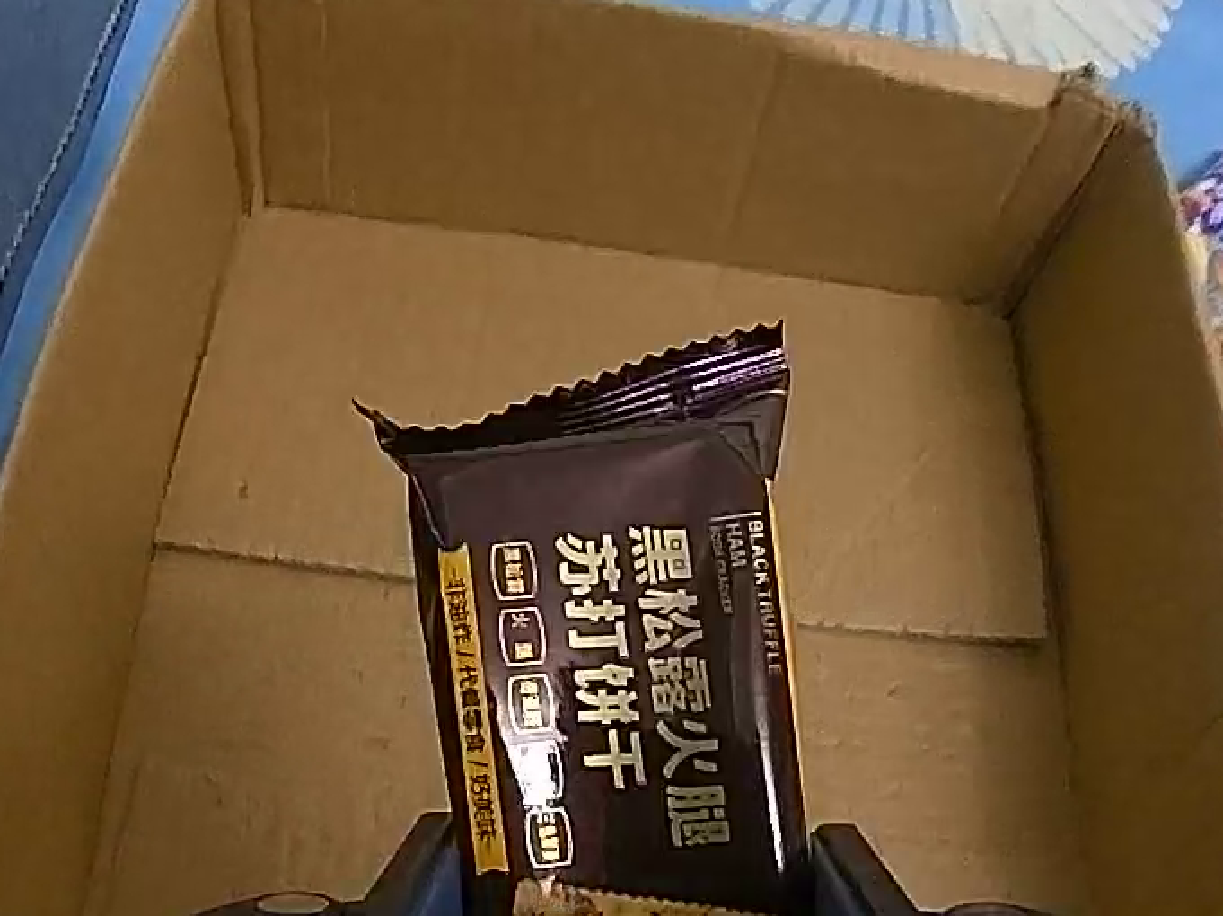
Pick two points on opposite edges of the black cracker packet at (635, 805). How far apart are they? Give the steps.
Actual size ≈ 3.6 cm
Edge pixels: (464, 835), (799, 777)
Apparent size = sqrt((799 - 464)^2 + (835 - 777)^2) = 340 px
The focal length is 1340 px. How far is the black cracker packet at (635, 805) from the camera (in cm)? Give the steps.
Distance = focal length * actual size / apparent size = 1340 * 3.6 / 340 = 14.2 cm
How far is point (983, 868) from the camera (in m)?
0.350
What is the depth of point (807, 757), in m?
0.362
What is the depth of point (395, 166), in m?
0.412
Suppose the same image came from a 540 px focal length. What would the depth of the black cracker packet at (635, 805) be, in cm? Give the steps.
Distance = focal length * actual size / apparent size = 540 * 3.6 / 340 = 5.7 cm
